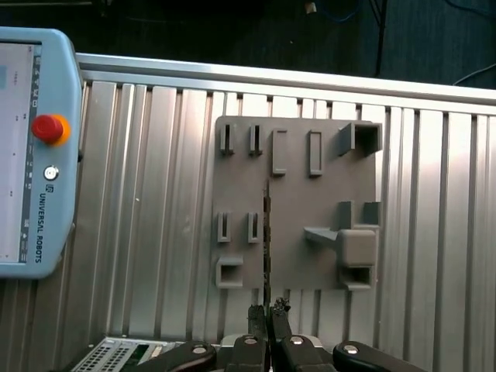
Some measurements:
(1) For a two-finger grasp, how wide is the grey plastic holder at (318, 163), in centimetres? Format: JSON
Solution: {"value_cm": 20.0}
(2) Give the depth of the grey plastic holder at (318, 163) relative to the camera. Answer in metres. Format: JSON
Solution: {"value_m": 0.384}
